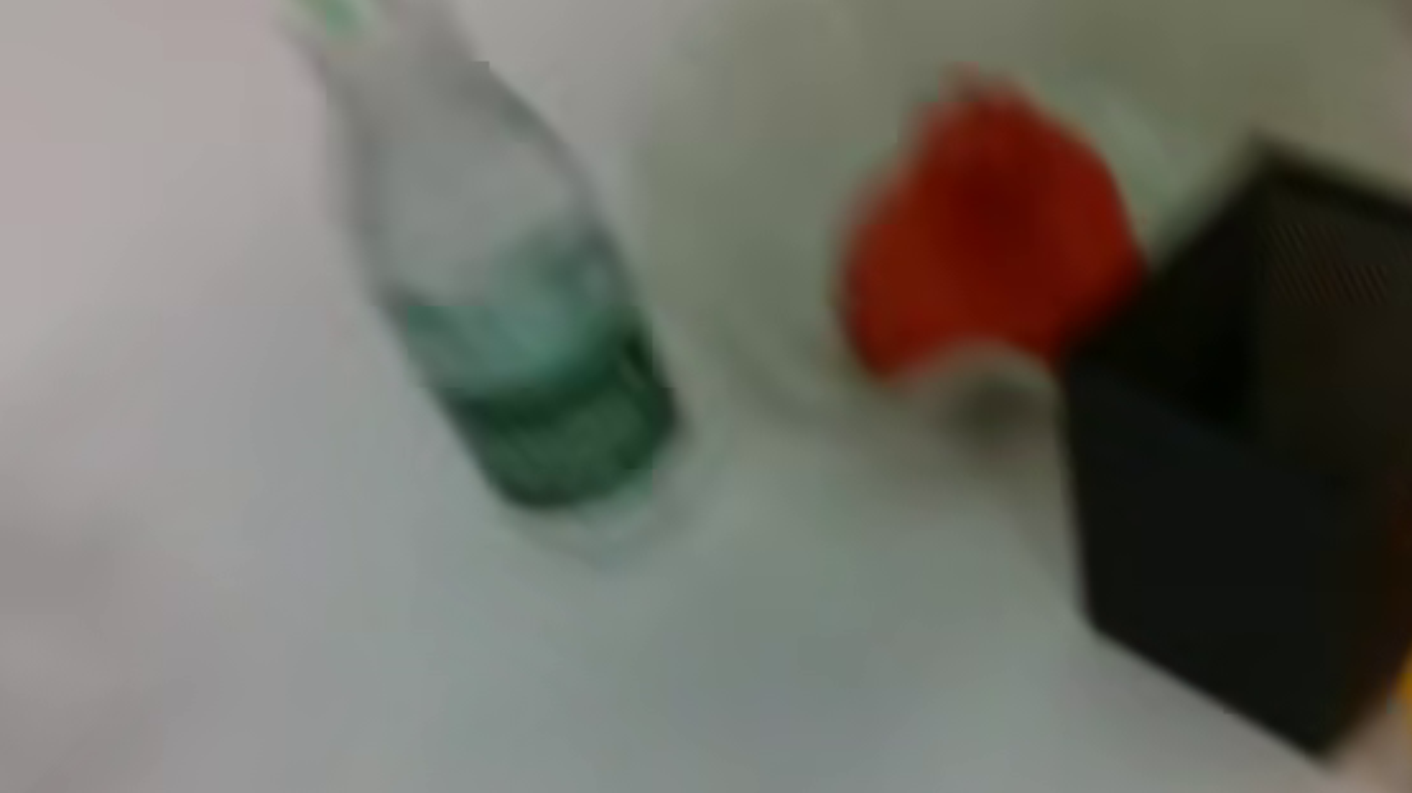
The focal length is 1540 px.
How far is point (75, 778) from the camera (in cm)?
45.3
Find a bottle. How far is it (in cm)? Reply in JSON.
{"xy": [495, 271], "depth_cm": 36.4}
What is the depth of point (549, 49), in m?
0.64
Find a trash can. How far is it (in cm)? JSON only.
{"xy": [1293, 419], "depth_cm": 38.2}
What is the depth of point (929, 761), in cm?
39.3
